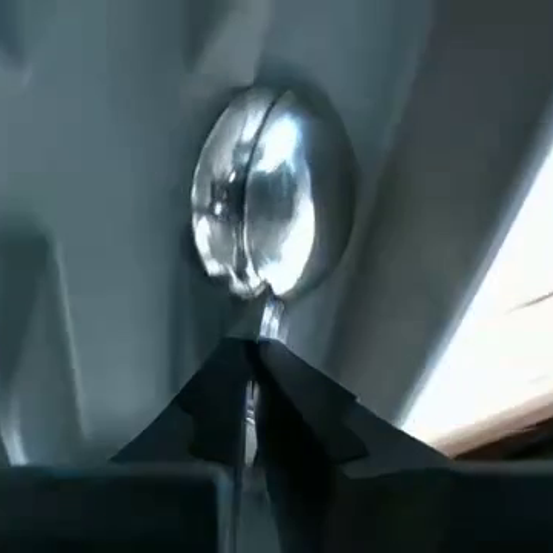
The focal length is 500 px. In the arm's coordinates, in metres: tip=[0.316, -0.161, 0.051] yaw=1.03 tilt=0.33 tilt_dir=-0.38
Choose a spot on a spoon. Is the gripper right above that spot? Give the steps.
Spoon: pixel (254, 208)
Where the gripper would land: (232, 239)
Error right in the image ≈ 0.005 m
Error up in the image ≈ 0.010 m
Image right, in the arm's axes = (cos(yaw), sin(yaw)) = (cos(1.03), sin(1.03)) = (0.515, 0.857)
Image up, in the arm's axes = (-sin(yaw), cos(yaw)) = (-0.857, 0.515)
Move = error right × image right + error up × image up = 0.005 × (0.515, 0.857) + 0.010 × (-0.857, 0.515) = (-0.006, 0.009) m
Target = tip + move = (0.316, -0.161) + (-0.006, 0.009) = (0.310, -0.152) m
Distance to move = √((-0.006)² + 0.009²) = 0.011 m
Lined up (within 0.02 m)? 0.011 < 0.02, so yes
